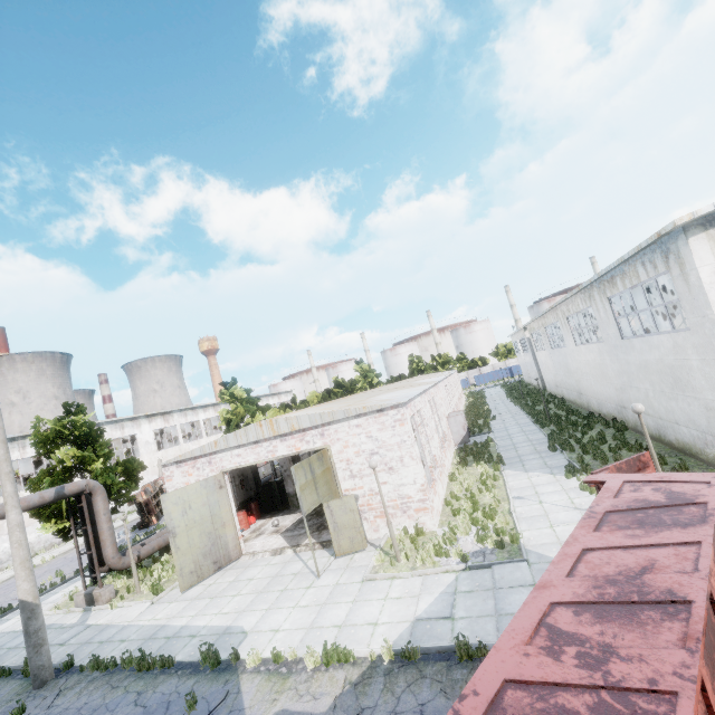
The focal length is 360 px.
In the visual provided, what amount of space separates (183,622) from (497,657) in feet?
41.9

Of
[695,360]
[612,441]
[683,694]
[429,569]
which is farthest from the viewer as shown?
[612,441]

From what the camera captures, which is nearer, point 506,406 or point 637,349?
point 637,349

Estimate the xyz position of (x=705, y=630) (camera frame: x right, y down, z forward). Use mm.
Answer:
(2991, 2347, 3072)

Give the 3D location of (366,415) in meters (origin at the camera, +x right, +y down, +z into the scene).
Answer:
(0.39, 2.34, 14.55)

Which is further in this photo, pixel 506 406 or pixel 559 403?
pixel 506 406

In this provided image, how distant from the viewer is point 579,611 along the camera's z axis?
3.64m

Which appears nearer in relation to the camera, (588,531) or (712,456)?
(588,531)

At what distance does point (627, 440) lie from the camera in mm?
17031

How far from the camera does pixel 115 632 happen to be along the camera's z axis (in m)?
12.6

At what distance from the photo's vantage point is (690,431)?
523 inches

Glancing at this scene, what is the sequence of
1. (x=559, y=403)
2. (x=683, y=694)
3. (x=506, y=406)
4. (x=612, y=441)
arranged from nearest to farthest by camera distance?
(x=683, y=694)
(x=612, y=441)
(x=559, y=403)
(x=506, y=406)

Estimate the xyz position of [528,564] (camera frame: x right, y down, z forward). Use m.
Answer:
(4.76, 5.75, 9.92)

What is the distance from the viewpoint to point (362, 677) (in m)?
7.62

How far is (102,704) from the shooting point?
905 centimetres

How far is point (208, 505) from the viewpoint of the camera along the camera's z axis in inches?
621

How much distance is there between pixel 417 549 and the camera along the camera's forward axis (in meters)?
11.6

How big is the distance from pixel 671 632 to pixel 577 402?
97.5 feet

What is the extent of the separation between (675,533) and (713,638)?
132cm

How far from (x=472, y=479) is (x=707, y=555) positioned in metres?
14.3

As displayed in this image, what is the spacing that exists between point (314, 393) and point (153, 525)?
2278 centimetres

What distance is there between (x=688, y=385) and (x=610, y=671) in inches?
537

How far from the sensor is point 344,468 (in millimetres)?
14836
